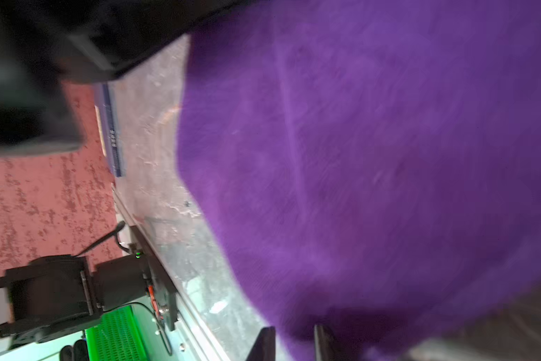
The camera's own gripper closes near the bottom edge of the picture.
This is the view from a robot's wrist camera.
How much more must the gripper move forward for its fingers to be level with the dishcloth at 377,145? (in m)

0.008 meters

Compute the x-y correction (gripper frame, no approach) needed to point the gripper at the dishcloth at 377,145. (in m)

right by 0.025 meters; up by 0.072 meters

